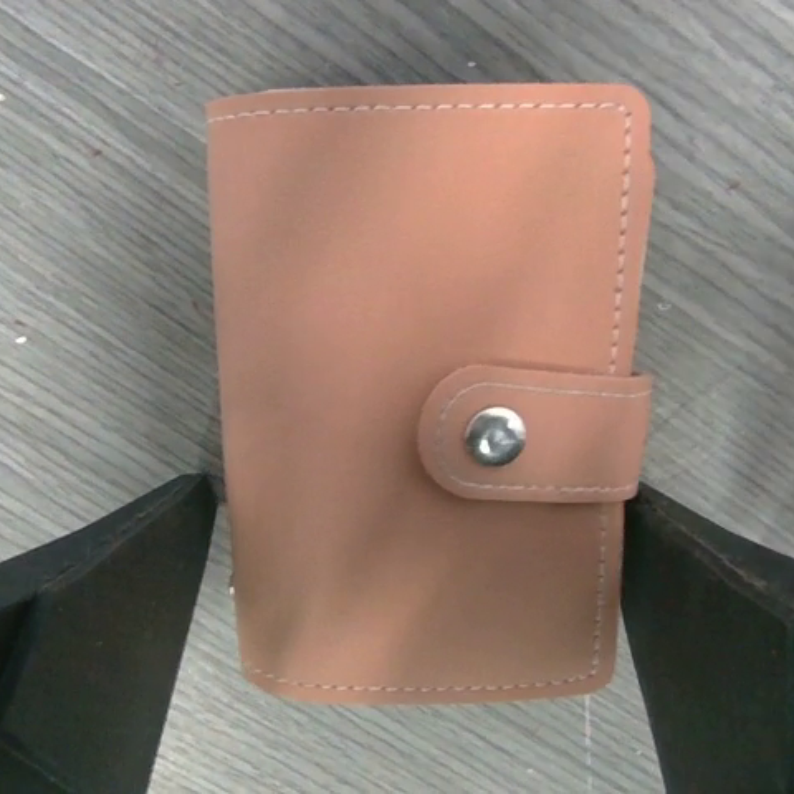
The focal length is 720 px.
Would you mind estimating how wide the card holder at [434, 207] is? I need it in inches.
3
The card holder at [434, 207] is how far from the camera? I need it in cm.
11
